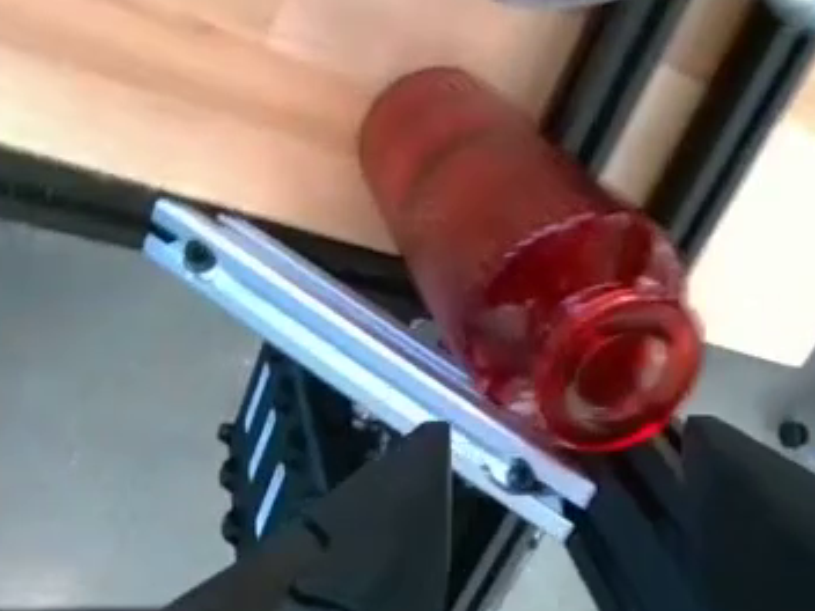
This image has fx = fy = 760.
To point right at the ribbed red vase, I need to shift 0.1 cm to the left and 1.3 cm up.
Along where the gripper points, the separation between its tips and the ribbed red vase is 4.3 cm.
